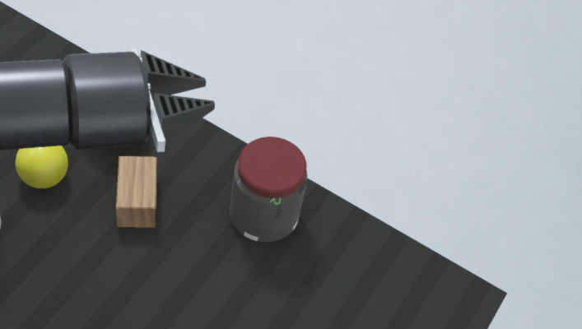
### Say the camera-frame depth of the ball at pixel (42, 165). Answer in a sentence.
The camera sees the ball at pixel (42, 165) at a depth of 1.012 meters.

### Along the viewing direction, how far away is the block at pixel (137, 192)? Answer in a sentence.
Seen from the camera, the block at pixel (137, 192) lies at a depth of 1.018 meters.

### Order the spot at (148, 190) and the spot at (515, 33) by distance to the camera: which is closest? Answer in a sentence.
Between the spot at (148, 190) and the spot at (515, 33), the one more in the foreground is the spot at (148, 190).

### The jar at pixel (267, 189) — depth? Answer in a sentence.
The distance from the camera to the jar at pixel (267, 189) comes out to 0.966 meters.

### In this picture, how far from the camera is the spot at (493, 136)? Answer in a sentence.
The spot at (493, 136) has a depth from the camera of 2.056 meters.

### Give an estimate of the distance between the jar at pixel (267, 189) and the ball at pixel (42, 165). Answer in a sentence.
The distance of the jar at pixel (267, 189) from the ball at pixel (42, 165) is about 0.250 meters.

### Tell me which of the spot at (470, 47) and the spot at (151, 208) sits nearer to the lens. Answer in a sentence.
Of the spot at (470, 47) and the spot at (151, 208), the one in front from the camera's view is the spot at (151, 208).

